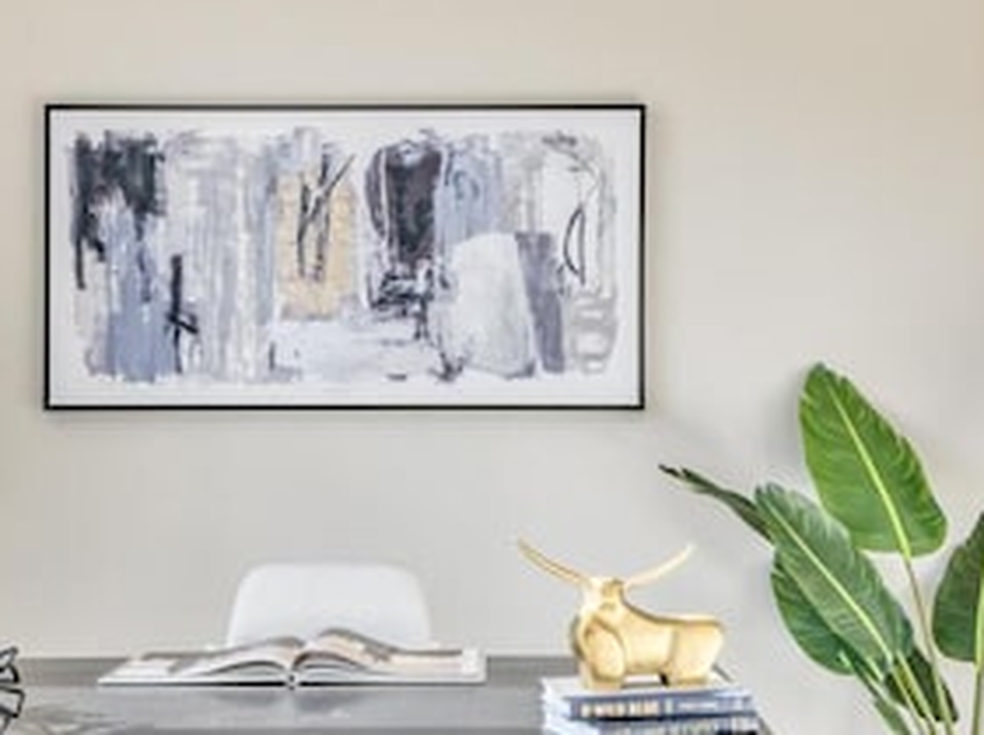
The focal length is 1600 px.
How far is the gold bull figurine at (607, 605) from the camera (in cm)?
201.0
